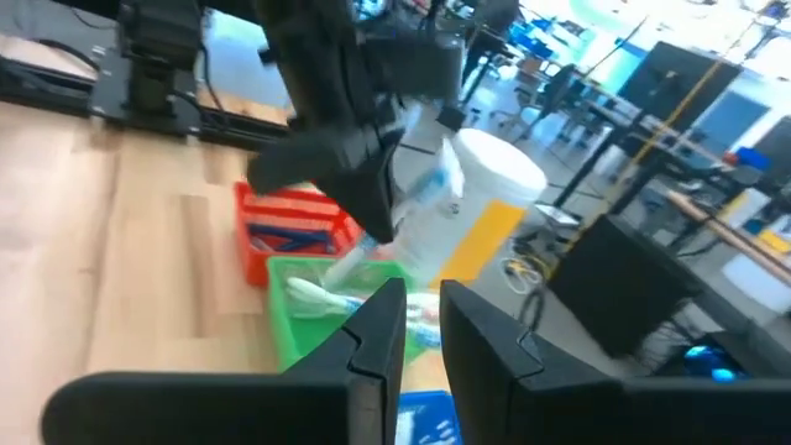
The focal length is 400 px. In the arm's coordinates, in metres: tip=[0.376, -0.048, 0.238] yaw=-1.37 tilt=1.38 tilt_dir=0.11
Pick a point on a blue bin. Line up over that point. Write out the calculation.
Blue bin: at (429, 403)
Where the gripper would land: below the image
Gap right in the image: about 0.118 m
Gap up in the image: about 0.123 m
Image right, in the arm's axes = (cos(yaw), sin(yaw)) = (cos(-1.37), sin(-1.37)) = (0.199, -0.980)
Image up, in the arm's axes = (-sin(yaw), cos(yaw)) = (0.980, 0.199)
Move = gap right * image right + gap up * image up = 0.118 * (0.199, -0.980) + 0.123 * (0.980, 0.199) = (0.144, -0.091) m
Target = tip + move = (0.376, -0.048) + (0.144, -0.091) = (0.520, -0.139) m
Distance to move = sqrt(0.144^2 + (-0.091)^2) = 0.170 m
Lined up already (within 0.02 m)? 0.170 >= 0.02, so no
